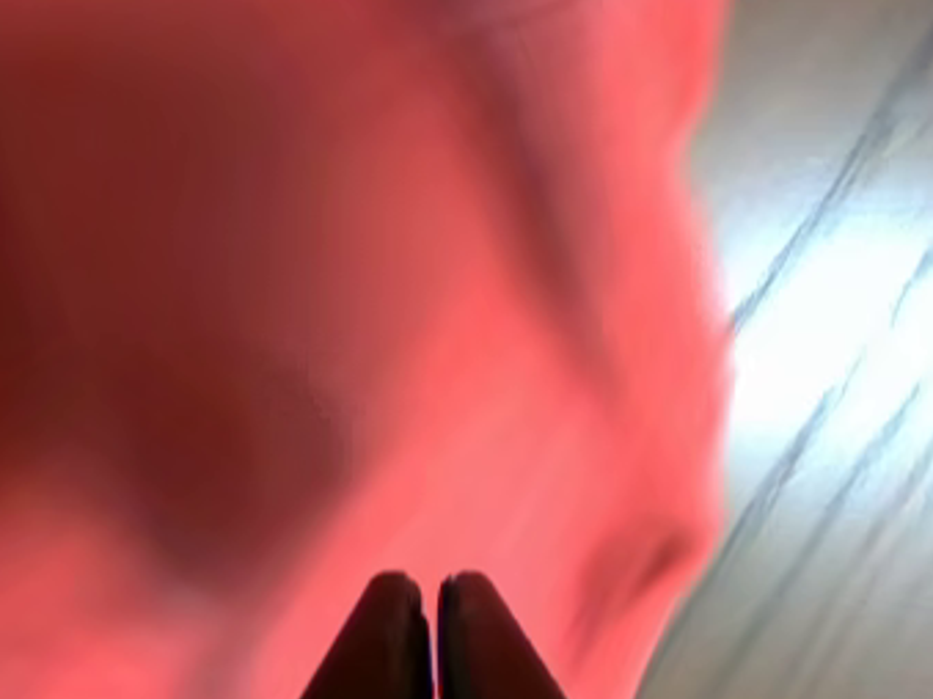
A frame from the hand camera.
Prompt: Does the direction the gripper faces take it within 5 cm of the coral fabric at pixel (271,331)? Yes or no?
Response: Yes

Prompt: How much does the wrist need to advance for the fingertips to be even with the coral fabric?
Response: 3.3 cm

